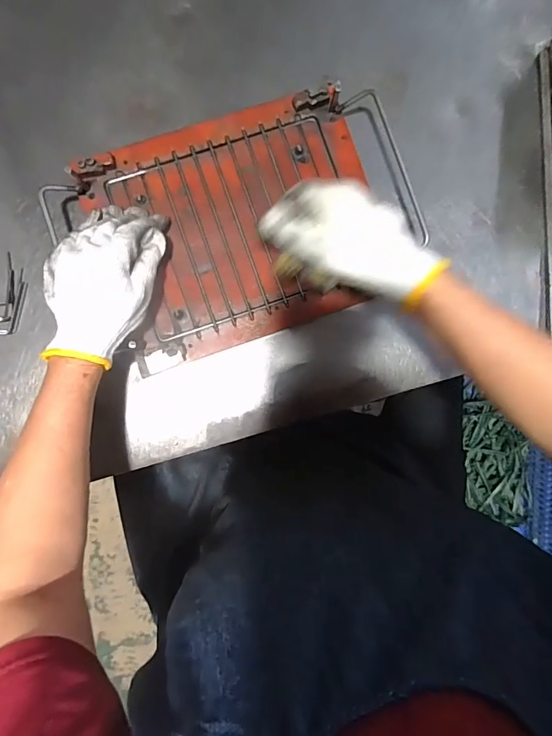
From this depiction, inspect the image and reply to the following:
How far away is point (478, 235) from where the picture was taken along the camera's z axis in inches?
18.44

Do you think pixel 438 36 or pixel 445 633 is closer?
pixel 445 633

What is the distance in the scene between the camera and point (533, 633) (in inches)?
8.09

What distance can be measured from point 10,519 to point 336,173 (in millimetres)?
440

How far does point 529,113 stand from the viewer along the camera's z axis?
477mm

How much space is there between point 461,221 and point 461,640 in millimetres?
421

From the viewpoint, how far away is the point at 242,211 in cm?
44.2

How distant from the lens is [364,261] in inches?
12.40

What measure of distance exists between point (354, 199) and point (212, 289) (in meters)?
0.18

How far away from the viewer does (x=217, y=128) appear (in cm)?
44.4

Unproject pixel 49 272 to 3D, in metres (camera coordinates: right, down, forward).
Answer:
(-0.210, -0.089, 0.378)

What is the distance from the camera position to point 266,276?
0.44 meters

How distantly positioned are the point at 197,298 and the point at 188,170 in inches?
5.46

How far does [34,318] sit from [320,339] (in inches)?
12.29

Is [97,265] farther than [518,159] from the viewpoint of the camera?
No

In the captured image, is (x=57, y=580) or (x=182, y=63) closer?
(x=57, y=580)

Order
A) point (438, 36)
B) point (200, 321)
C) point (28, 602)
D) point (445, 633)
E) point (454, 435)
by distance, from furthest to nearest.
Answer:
1. point (454, 435)
2. point (438, 36)
3. point (200, 321)
4. point (28, 602)
5. point (445, 633)

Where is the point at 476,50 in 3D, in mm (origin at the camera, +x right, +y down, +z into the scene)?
(232, -368, 472)

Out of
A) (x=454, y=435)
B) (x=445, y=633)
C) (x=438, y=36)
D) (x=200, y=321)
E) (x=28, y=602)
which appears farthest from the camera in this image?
(x=454, y=435)

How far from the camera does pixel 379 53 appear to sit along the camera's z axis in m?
0.50

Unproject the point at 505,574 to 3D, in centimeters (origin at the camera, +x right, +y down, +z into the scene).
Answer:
(13.9, 12.5, 24.6)

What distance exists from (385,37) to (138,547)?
70.4 cm

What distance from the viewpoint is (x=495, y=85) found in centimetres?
46.9
